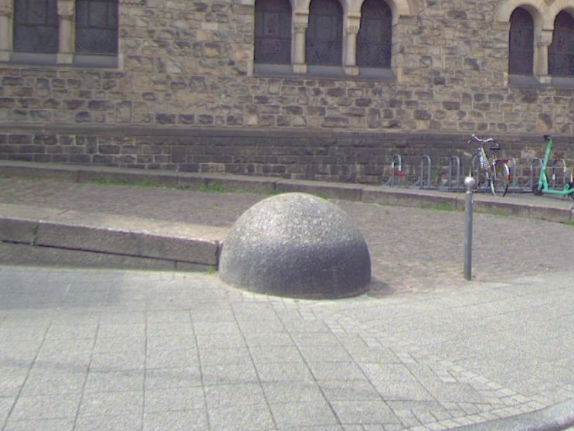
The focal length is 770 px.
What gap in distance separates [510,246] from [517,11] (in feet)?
27.9

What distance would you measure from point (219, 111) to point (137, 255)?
25.9 ft

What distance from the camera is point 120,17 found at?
1392cm

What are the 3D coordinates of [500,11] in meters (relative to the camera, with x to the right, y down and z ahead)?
(4.36, -4.01, 15.09)

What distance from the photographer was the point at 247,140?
47.4ft

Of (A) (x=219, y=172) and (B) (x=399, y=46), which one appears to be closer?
(A) (x=219, y=172)

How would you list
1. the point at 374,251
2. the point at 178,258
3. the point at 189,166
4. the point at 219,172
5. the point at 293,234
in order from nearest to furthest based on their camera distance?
the point at 293,234, the point at 178,258, the point at 374,251, the point at 219,172, the point at 189,166

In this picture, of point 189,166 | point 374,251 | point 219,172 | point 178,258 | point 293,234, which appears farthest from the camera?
point 189,166

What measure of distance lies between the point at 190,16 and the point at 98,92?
6.94 ft

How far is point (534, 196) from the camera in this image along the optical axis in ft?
45.3

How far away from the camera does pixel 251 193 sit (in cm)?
1194

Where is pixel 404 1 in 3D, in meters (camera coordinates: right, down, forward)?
(2.33, -4.08, 14.80)

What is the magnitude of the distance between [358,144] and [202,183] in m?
3.86

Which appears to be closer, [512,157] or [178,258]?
[178,258]

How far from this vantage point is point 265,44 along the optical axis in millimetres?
14829

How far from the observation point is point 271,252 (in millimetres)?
6137

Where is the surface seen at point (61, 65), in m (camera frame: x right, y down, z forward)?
(-3.96, -2.56, 13.88)

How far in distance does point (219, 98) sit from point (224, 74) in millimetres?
443

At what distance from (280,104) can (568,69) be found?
21.1 feet

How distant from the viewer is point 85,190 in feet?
36.2

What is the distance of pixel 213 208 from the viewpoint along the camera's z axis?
10123 millimetres

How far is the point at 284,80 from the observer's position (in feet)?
47.9

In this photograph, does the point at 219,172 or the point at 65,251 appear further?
the point at 219,172
